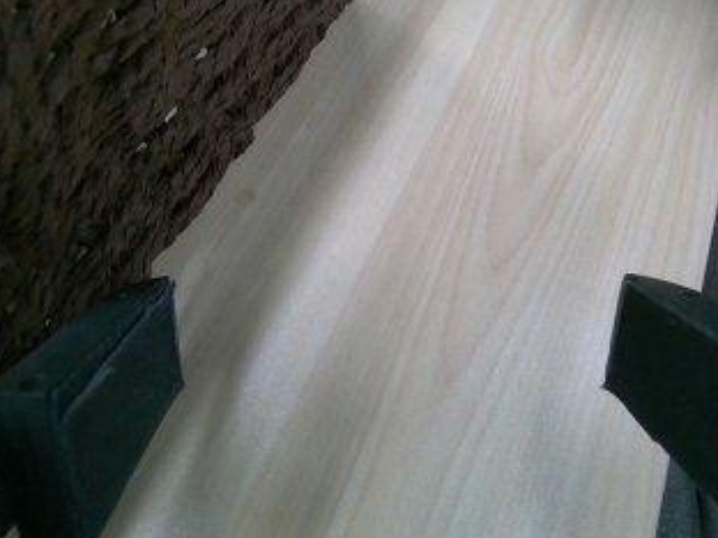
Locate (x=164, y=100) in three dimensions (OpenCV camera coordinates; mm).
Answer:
(-39, -34, 99)

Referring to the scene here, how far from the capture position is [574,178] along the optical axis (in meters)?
0.18

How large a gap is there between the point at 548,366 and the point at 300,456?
79 mm

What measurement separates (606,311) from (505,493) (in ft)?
0.22

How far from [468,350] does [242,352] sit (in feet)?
0.22

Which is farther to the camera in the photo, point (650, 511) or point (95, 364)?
point (650, 511)

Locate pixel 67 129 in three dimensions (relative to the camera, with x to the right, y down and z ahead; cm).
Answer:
(-4.3, -2.1, 7.2)

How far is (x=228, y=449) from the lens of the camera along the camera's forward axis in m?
0.13

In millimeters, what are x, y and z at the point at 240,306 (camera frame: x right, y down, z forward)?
(-34, 11, 142)

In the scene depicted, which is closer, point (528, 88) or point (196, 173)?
point (196, 173)

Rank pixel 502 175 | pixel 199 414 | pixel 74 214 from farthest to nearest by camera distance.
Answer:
pixel 502 175, pixel 199 414, pixel 74 214

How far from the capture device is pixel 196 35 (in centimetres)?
9.8

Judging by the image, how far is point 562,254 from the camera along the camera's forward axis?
0.17 m

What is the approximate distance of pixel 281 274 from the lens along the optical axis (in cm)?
14.7

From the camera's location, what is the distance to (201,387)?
13.2 centimetres

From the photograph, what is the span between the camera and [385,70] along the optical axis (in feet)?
0.59

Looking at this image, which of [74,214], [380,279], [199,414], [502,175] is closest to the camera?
[74,214]

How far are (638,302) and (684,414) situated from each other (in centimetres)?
1.9

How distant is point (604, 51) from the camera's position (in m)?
0.20

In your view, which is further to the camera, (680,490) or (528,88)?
(680,490)

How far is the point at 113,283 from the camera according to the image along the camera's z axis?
11.3 centimetres

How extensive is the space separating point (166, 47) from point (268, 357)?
0.269 ft

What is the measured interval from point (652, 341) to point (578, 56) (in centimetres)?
15.7
